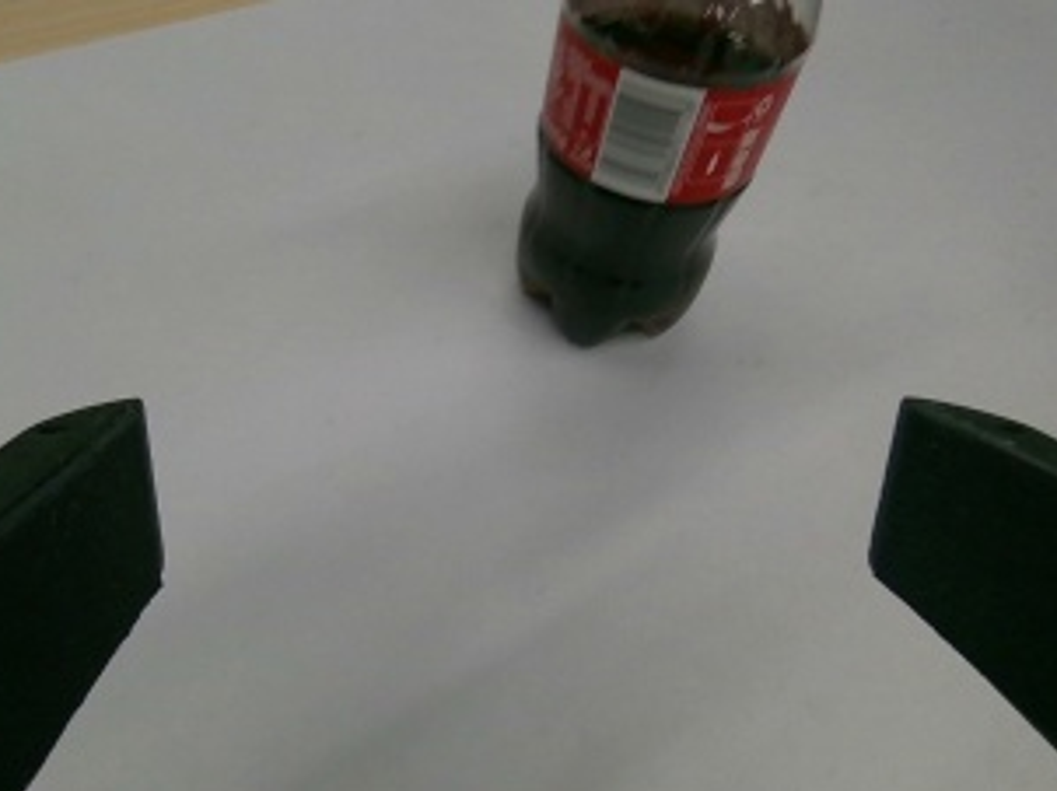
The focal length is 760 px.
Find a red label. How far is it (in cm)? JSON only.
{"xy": [659, 138], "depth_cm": 18.5}
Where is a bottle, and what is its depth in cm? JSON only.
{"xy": [673, 71], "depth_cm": 17.4}
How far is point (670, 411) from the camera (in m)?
0.241
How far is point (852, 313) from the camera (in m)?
0.271
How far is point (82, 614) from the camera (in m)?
0.077
